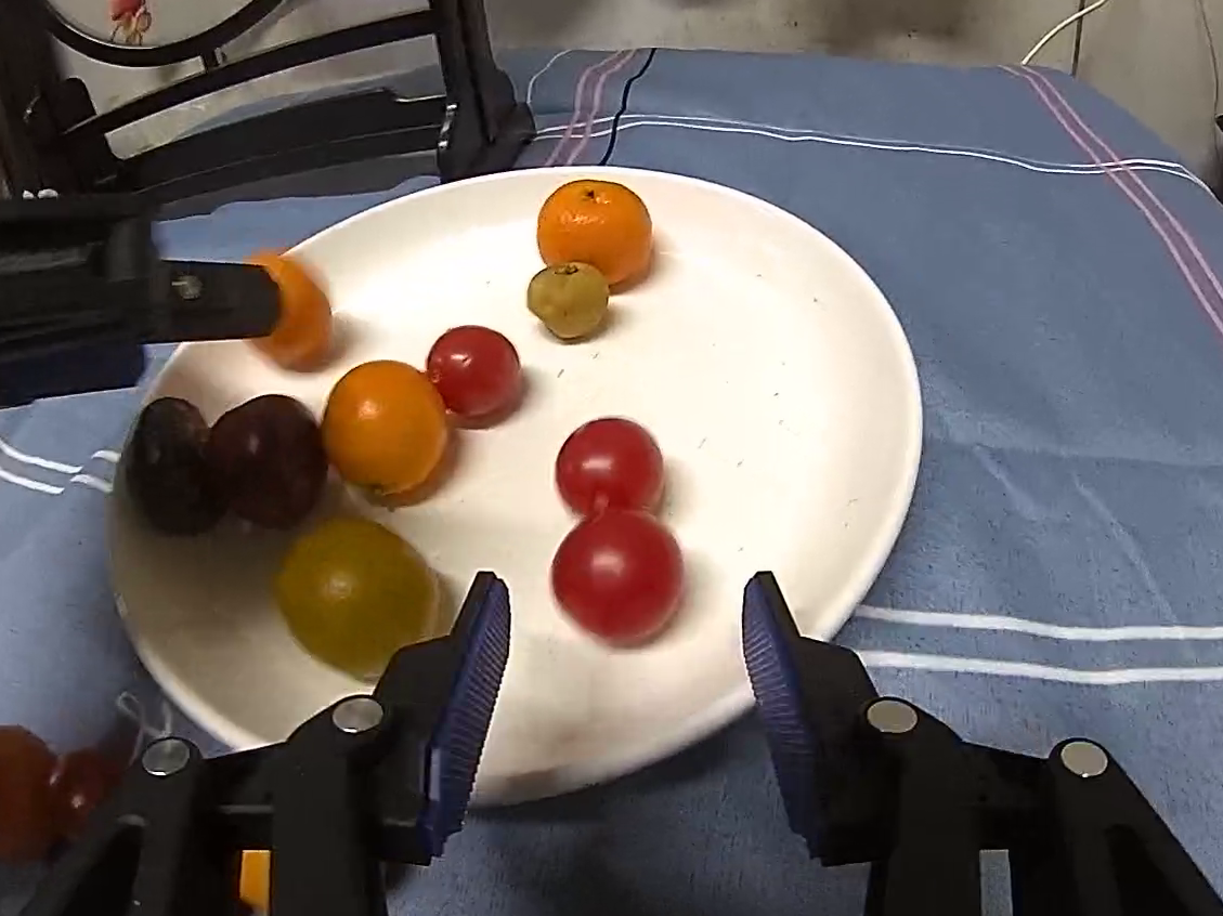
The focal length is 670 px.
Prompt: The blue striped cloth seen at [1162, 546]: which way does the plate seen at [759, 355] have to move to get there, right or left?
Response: Right.

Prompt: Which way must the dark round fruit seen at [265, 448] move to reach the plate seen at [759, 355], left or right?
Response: Right.

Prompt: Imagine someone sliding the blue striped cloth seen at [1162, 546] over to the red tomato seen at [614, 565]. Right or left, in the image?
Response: Left.

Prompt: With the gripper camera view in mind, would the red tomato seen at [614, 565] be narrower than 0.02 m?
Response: No.

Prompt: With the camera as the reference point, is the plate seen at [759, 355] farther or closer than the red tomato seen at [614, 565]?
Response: Farther.

